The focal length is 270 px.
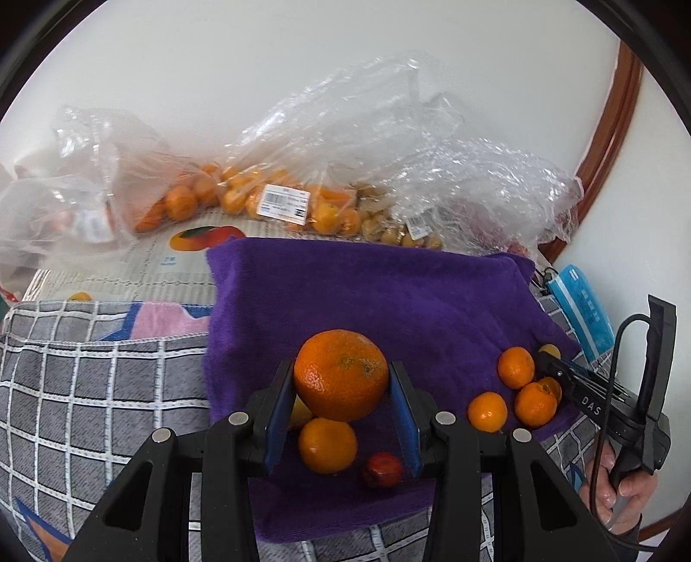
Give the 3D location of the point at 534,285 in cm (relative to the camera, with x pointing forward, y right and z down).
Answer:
(34.1, 30.8, -2.3)

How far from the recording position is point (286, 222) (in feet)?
0.887

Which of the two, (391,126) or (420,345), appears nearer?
(420,345)

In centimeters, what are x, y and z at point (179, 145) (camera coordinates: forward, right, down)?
(26.0, -21.5, -20.7)

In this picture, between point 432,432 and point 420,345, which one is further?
point 420,345

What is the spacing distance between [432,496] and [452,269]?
0.229 metres

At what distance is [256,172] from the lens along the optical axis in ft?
0.839

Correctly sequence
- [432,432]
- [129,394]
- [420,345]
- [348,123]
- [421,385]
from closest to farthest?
[432,432], [129,394], [421,385], [420,345], [348,123]

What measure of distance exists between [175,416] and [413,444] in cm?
13.9

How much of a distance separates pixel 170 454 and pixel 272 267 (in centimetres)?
16.0

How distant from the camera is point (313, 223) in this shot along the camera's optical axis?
0.271 metres

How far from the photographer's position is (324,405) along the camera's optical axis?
0.321ft

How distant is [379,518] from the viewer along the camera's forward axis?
97mm

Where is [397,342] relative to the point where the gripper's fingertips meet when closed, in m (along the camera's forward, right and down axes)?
(0.081, 0.047, -0.001)

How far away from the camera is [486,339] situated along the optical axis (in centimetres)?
23.6

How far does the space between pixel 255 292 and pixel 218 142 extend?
24.3 centimetres

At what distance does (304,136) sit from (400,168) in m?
0.120

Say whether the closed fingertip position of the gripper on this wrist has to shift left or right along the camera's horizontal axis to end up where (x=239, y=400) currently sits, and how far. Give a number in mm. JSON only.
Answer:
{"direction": "left", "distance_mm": 50}

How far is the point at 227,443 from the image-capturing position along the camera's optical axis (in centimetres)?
6.3

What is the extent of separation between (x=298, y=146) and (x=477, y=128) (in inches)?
11.57

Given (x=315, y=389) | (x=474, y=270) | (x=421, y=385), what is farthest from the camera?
(x=474, y=270)

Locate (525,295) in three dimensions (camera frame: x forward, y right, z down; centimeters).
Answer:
(27.0, 22.8, -0.6)

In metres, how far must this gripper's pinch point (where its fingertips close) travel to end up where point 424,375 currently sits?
0.097

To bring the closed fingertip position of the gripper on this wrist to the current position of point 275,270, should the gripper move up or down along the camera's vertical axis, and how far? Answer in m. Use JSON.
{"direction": "up", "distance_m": 0.058}

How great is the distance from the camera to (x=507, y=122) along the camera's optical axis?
308 millimetres

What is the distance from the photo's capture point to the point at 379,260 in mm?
242
